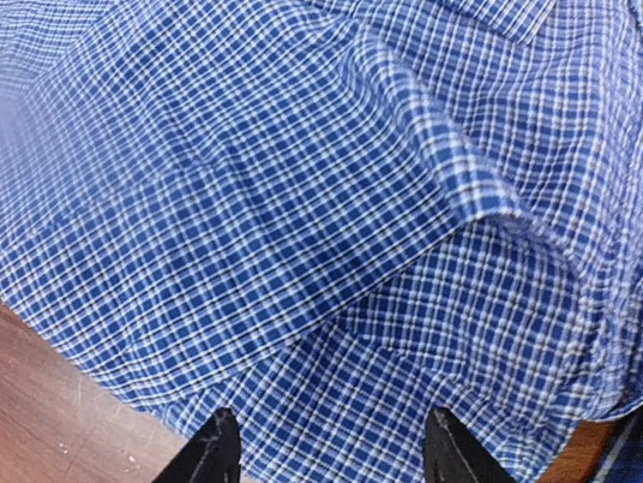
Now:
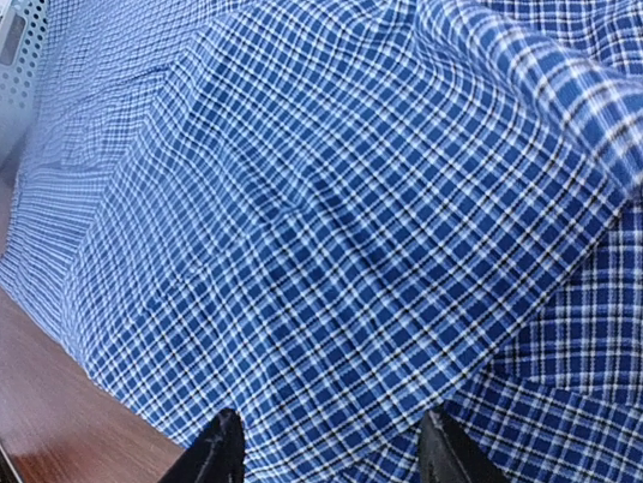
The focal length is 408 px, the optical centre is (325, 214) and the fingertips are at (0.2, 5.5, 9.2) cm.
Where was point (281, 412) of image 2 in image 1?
[167, 330]
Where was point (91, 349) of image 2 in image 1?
out of view
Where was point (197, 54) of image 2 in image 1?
out of view
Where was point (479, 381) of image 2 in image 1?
[325, 330]
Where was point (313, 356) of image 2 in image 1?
[201, 287]
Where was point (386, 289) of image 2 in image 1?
[270, 244]
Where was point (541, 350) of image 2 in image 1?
[374, 316]
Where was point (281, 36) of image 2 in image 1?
[230, 14]
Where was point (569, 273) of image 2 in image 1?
[406, 265]
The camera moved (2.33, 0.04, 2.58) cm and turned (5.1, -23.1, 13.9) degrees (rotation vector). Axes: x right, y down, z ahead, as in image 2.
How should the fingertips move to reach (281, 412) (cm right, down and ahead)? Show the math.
Match in image 1: (167, 330)
Lens distortion: too large to triangulate
Estimated depth ≈ 10.3 cm
Right of the camera ≈ -1.2 cm
Down from the camera ≈ 5.5 cm
From the fingertips = (right, down, depth) - fingertips = (-1.2, 5.5, 10.3) - (0.2, 5.5, 9.2) = (-1.4, 0.0, 1.1) cm
Would closing now pinch that exact spot? maybe
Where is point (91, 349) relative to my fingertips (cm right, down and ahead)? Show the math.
Match in image 1: out of view, so can't triangulate
Estimated depth ≈ 13.6 cm
Right of the camera ≈ -9.2 cm
Down from the camera ≈ 5.3 cm
From the fingertips = (right, down, depth) - fingertips = (-9.2, 5.3, 13.6) - (0.2, 5.5, 9.2) = (-9.4, -0.2, 4.4) cm
Would closing now pinch that exact spot? no
